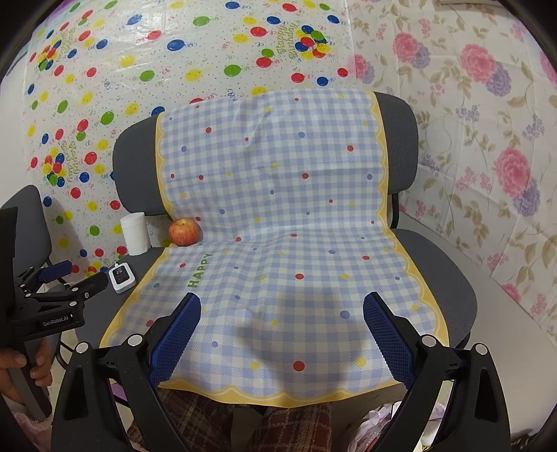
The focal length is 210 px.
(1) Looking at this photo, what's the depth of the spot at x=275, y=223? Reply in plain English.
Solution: It's about 54.6 cm away.
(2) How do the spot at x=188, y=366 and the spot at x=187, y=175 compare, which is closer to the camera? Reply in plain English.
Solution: The spot at x=188, y=366 is closer to the camera.
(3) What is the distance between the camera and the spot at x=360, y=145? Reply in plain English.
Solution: It's 45.1 cm away.
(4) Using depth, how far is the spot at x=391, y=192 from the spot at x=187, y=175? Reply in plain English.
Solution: The distance is about 51.0 cm.
